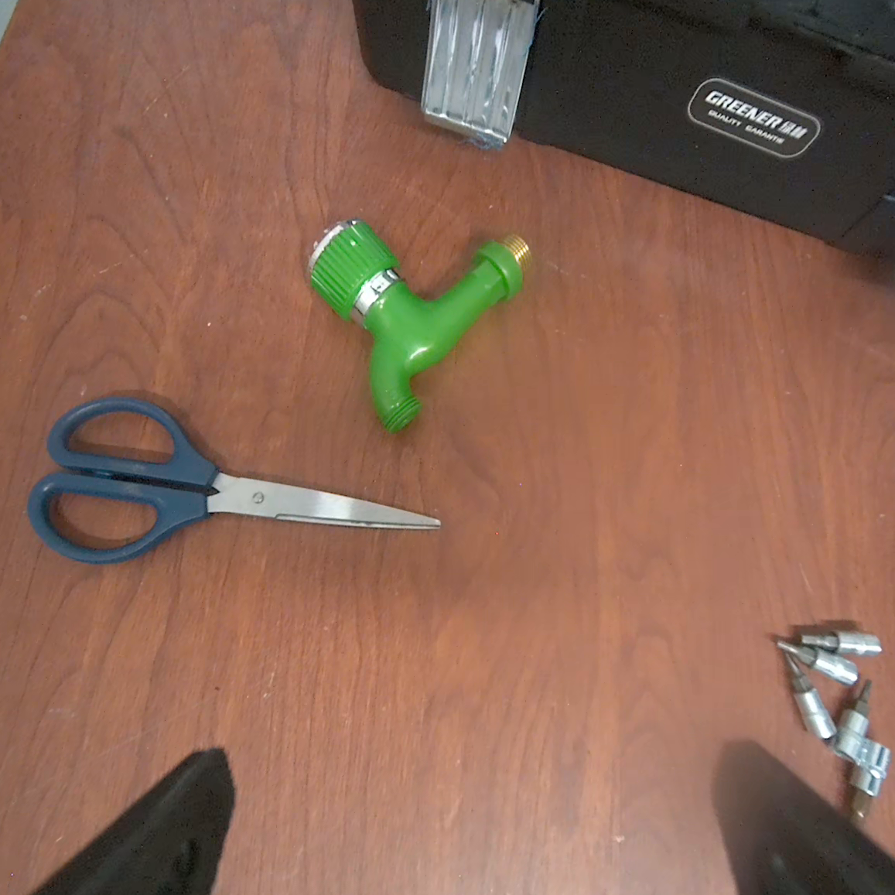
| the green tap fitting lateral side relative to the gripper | left |
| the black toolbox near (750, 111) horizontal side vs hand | right |
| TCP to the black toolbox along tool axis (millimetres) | 220 |
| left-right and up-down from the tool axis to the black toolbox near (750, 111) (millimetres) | 125 to the right / 117 up |
